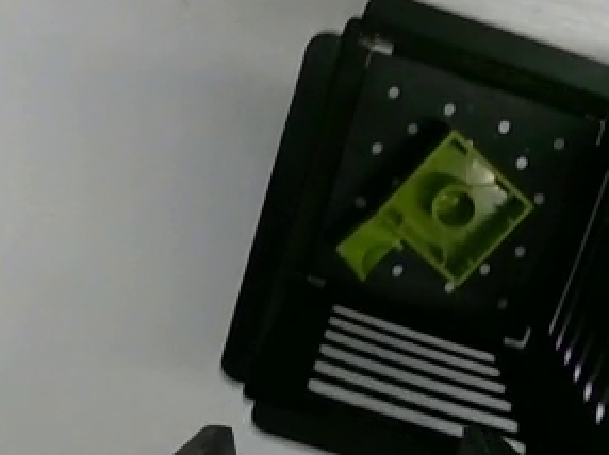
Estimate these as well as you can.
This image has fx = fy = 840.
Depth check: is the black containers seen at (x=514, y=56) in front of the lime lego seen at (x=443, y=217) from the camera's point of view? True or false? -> True.
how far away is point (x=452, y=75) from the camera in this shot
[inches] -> It's roughly 10 in from the lens.
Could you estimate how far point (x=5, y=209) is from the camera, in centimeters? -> Maybe 27 cm.
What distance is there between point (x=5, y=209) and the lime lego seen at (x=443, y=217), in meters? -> They're about 0.14 m apart.
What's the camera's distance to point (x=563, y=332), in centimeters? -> I'd say 23 cm.
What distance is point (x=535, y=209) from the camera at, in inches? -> Maybe 10 in.
